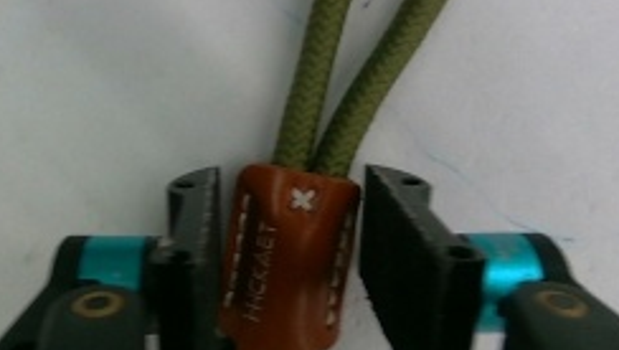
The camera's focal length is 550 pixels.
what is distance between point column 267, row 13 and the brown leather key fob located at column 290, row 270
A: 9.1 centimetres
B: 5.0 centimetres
B
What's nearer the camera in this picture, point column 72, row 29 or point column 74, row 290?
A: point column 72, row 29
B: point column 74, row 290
B
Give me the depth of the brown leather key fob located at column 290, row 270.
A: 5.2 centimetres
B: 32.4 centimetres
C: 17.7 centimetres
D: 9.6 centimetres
D
